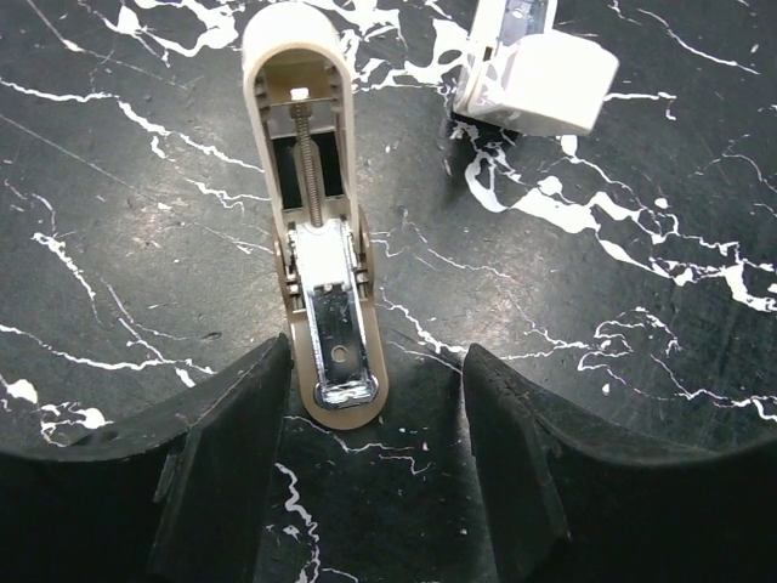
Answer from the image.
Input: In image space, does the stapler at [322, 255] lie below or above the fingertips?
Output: above
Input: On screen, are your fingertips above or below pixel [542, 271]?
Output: below
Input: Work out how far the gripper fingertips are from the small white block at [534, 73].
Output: ~8.9 centimeters
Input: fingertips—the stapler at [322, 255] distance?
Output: ~3.6 centimeters
